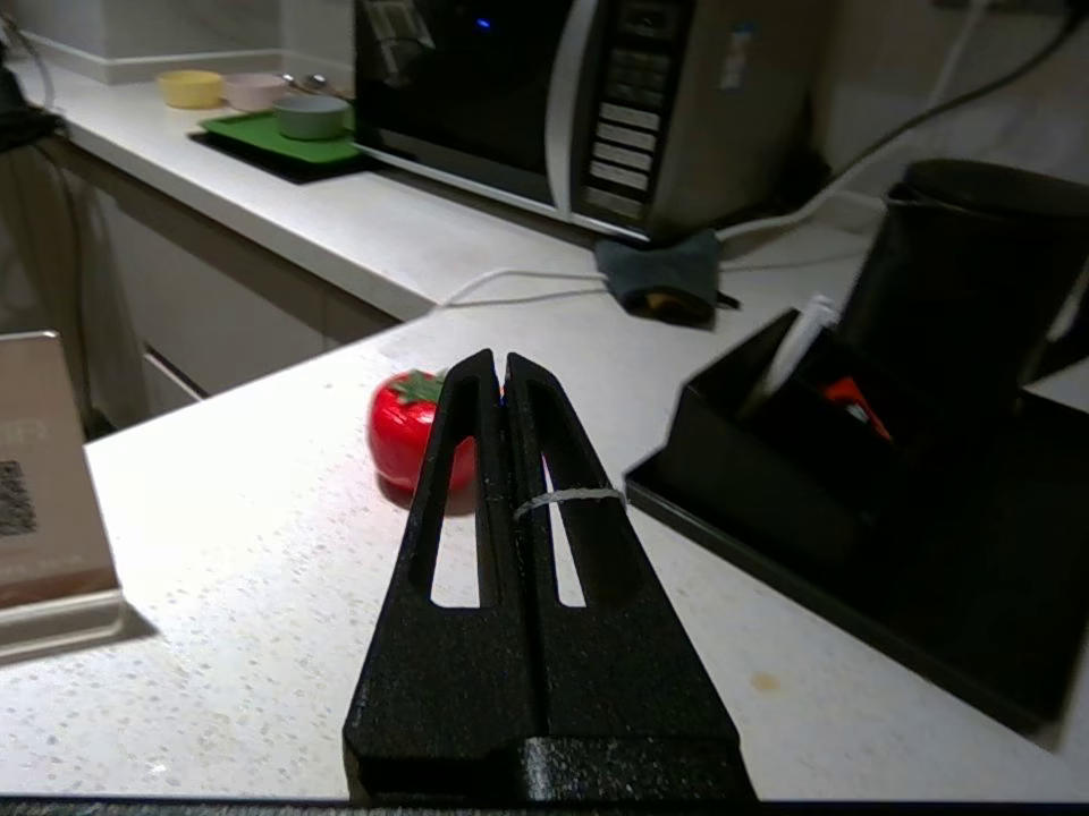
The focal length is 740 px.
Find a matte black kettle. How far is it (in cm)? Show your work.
Position in the image: (997, 230)
Opposite edges: (947, 414), (1038, 175)
Size in the image = sqrt((1038 - 947)^2 + (414 - 175)^2) = 256 px
Physical size ≈ 16.0 cm
Distance from the camera = focal length * physical size / size in the image = 740 * 16.0 / 256 = 46.2 cm
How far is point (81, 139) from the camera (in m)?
1.162
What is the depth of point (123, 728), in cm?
32.5
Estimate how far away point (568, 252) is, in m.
0.810
